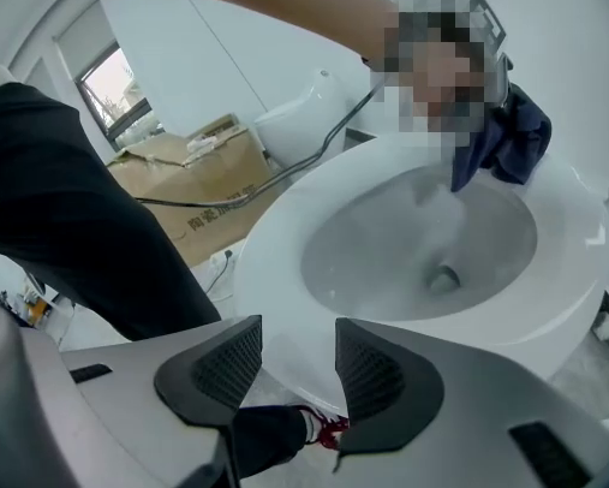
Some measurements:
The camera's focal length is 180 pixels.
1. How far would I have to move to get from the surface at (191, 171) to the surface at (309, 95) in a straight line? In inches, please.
30.8 inches
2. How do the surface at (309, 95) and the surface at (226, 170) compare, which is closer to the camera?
the surface at (226, 170)
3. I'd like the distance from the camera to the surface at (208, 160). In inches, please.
23.1 inches
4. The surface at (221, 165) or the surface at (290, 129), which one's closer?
the surface at (221, 165)
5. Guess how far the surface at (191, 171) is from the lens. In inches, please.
23.0 inches
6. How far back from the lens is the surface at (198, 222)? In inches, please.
27.8 inches
